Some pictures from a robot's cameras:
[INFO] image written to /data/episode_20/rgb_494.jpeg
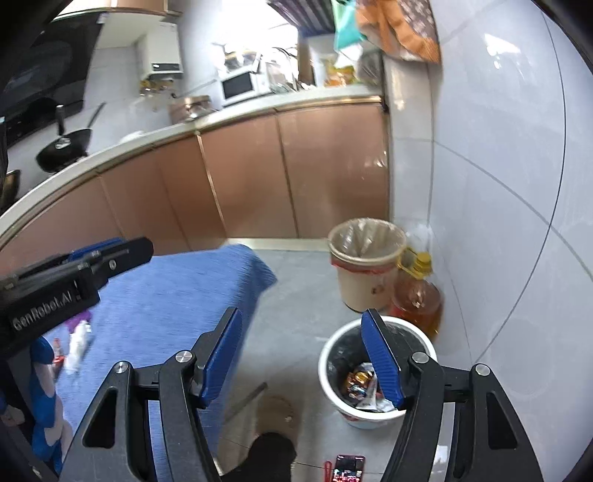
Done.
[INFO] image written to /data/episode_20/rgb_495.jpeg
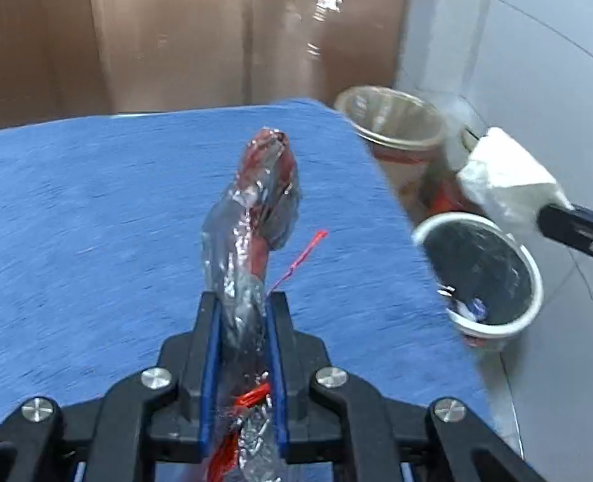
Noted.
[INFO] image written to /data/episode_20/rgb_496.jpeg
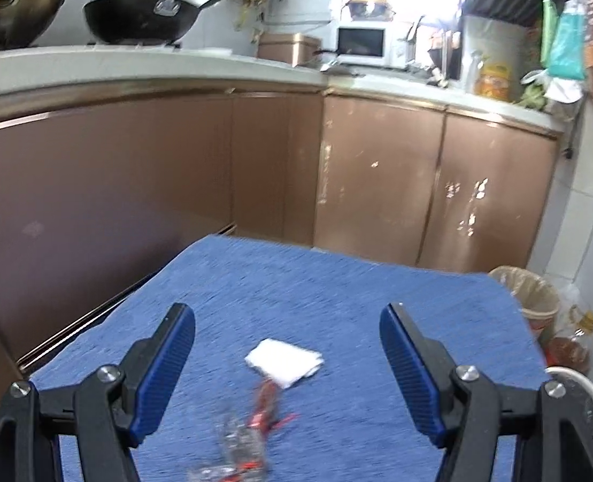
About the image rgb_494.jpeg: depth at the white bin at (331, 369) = 16.9 in
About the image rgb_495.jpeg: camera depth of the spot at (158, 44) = 38.4 in
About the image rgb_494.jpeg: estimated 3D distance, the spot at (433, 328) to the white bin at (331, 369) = 14.2 in
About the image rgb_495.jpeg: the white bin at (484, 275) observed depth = 27.2 in
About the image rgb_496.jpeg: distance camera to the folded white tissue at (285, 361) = 13.4 in
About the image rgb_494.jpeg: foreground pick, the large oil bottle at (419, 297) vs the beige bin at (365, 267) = the large oil bottle
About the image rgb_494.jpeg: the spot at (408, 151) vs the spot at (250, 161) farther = the spot at (250, 161)
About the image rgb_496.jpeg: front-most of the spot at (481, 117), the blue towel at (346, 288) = the blue towel at (346, 288)
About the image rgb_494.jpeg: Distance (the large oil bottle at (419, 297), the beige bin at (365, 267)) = 7.4 in
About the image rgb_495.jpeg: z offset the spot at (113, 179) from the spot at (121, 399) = 10.9 in
